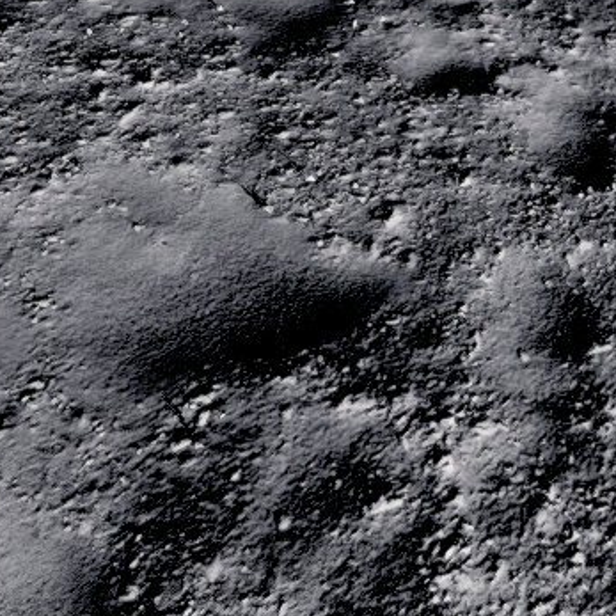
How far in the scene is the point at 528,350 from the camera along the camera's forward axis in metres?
2.60

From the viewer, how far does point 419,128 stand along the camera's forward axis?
3.49 m

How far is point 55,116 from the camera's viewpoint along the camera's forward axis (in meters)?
3.20

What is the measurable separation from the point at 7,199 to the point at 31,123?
588mm

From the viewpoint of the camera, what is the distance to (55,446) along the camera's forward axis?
2141 mm

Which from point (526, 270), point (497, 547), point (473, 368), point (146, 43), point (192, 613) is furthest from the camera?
point (146, 43)

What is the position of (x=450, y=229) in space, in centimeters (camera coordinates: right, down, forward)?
(76, -41, 301)

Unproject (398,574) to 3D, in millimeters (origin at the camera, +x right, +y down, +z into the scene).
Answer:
(325, 948, 2000)

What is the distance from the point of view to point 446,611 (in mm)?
1947

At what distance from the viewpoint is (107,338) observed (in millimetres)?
2417

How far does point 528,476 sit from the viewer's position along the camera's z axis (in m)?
2.25

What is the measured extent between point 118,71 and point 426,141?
6.30 feet

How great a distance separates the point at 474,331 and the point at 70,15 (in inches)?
130

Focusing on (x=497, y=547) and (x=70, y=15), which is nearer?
(x=497, y=547)

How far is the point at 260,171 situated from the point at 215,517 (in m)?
1.84

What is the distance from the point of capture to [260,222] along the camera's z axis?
2.89 m

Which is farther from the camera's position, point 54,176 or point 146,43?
point 146,43

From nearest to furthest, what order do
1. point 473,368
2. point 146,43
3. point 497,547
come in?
point 497,547 < point 473,368 < point 146,43

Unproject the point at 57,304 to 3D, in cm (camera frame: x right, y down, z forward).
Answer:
(-108, -1, 249)

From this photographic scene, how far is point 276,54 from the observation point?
380 centimetres

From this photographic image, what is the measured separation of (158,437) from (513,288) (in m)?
1.82

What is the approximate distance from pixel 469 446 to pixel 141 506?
1295 mm

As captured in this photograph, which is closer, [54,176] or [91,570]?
[91,570]
